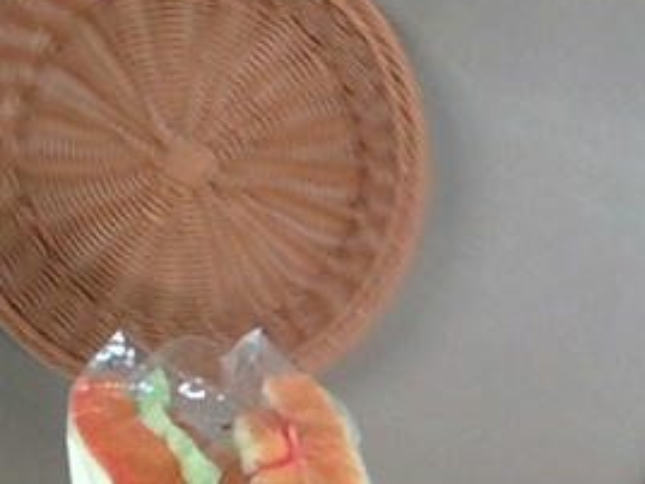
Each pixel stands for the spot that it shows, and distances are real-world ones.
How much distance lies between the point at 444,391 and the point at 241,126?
8.57 inches

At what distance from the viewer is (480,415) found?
2.049 ft

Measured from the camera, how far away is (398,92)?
1.834ft

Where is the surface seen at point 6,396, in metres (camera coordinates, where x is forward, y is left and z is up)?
(0.641, 0.214, -0.106)

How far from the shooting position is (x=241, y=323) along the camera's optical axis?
61.4 centimetres

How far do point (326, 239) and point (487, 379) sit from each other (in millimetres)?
145

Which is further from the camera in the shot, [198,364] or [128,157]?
[128,157]

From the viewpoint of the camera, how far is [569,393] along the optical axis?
2.034 ft

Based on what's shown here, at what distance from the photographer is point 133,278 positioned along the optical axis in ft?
2.021

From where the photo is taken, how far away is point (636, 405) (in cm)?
61.8

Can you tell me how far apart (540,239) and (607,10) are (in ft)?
0.488

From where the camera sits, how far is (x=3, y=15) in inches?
22.58

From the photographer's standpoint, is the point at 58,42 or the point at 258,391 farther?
the point at 58,42

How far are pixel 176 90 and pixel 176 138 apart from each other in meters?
0.029

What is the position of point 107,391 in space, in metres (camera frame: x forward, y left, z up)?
(0.170, 0.039, -0.027)

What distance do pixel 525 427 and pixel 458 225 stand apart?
146 mm

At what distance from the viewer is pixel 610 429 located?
62.0 centimetres

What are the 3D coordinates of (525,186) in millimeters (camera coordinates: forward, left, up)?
(611, -133, 35)

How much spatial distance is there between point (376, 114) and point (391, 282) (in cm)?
10.2

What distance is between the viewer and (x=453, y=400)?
2.050 ft

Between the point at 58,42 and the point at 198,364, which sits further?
the point at 58,42
